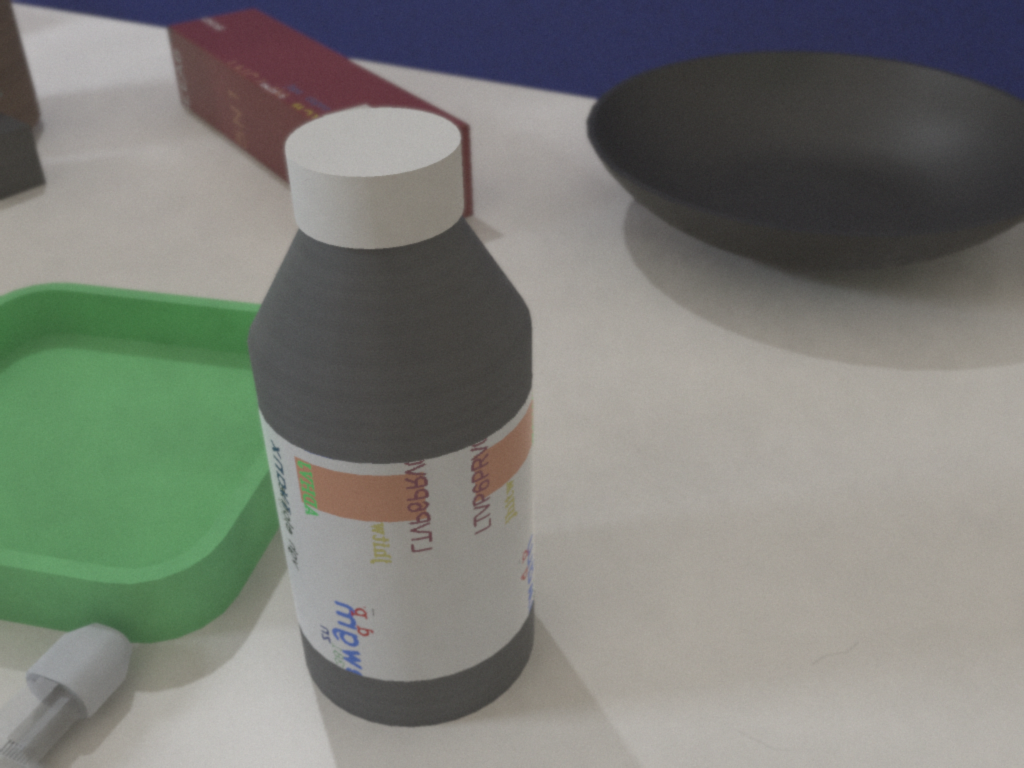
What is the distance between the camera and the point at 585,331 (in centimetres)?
36.6

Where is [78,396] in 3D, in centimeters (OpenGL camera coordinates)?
(-13.1, -0.4, -33.6)

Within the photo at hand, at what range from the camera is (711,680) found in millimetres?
247

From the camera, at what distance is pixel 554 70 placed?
2.526 ft

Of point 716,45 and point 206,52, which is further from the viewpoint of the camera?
point 716,45

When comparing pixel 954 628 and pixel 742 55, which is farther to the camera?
pixel 742 55

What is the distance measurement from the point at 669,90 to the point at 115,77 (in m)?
0.295

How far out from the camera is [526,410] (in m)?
0.212

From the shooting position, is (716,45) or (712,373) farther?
(716,45)

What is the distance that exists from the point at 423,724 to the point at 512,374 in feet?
0.280

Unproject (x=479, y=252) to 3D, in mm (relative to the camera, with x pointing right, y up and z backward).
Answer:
(-6, 24, -200)

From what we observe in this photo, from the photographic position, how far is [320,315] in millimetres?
190

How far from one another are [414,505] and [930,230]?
0.216 meters

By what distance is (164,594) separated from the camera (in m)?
0.251

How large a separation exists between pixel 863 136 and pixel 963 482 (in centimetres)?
21.4

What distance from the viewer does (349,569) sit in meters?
0.213

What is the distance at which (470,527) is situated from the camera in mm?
210
